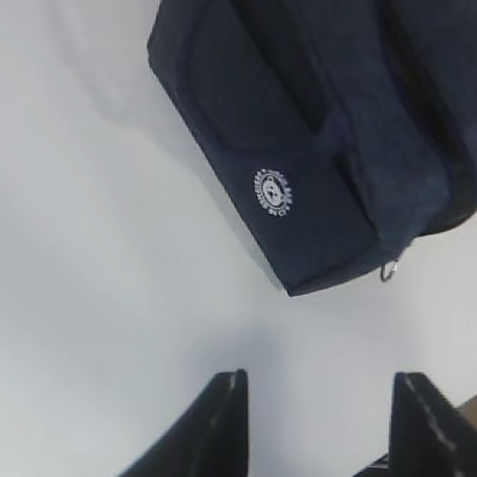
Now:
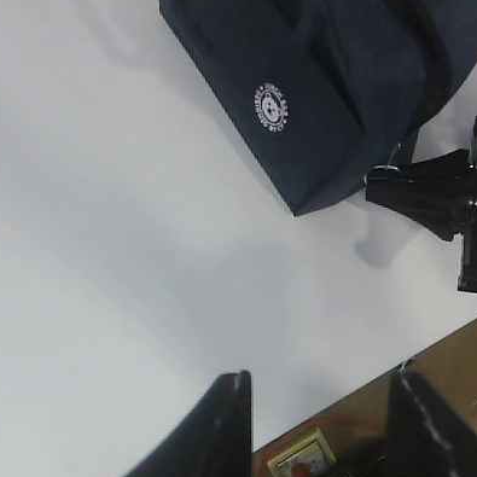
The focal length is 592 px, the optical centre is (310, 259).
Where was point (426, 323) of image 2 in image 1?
hidden
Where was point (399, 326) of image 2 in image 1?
hidden
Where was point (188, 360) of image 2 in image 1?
hidden
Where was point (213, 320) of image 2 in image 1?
hidden
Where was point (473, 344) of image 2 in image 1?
hidden
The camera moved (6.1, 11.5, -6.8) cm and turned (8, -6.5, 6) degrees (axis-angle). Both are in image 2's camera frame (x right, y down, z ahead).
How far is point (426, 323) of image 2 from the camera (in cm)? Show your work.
In image 1: hidden, so can't triangulate
Estimated depth ≈ 48.7 cm
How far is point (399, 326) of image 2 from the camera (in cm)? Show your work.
In image 1: hidden, so can't triangulate
Estimated depth ≈ 48.1 cm
